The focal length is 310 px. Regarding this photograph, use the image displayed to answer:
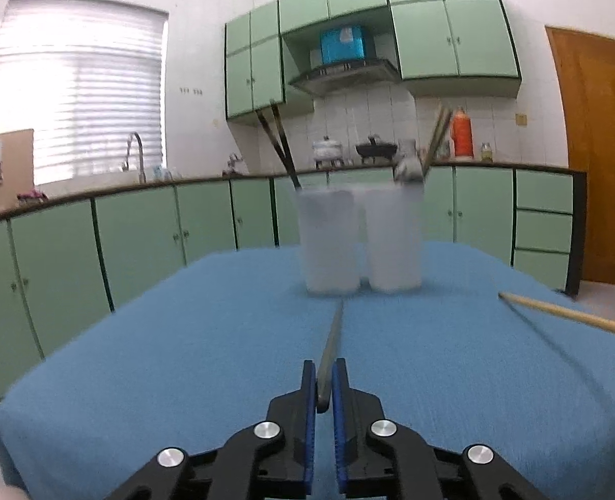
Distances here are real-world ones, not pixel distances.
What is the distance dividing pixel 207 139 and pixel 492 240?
2.213m

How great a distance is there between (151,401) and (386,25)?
8.641 feet

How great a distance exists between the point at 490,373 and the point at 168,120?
2.461 meters

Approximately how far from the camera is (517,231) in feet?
4.817

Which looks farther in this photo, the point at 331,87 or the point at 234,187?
the point at 331,87

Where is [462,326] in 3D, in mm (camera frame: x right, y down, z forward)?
(136, 64, 243)

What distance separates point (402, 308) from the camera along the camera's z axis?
0.296 metres

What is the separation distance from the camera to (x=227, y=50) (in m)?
2.369

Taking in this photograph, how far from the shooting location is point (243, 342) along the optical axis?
0.253 m

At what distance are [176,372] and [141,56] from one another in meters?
2.463

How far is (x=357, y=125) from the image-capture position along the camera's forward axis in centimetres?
238.1

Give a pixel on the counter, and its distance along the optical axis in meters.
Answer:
[160,339], 0.266 meters

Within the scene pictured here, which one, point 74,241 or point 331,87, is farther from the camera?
point 331,87

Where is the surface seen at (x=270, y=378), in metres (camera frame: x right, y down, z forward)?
(-0.026, 0.086, 0.197)

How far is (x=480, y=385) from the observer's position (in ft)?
0.529

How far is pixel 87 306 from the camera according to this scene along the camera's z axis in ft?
3.800

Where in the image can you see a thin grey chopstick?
(332, 344)

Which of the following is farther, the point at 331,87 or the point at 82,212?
the point at 331,87

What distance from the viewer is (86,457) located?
0.372ft
